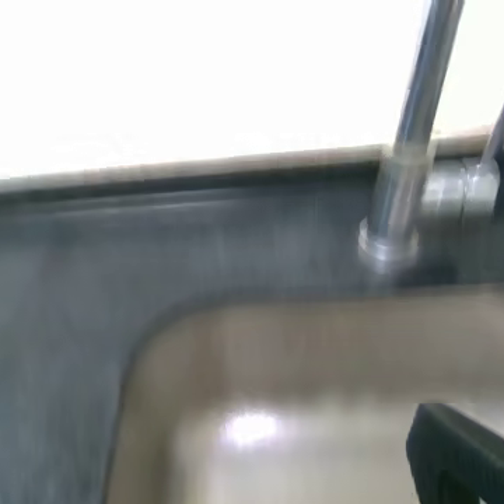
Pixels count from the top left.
the faucet seen at (x=420, y=191) from gripper fingertips (cm) = 32
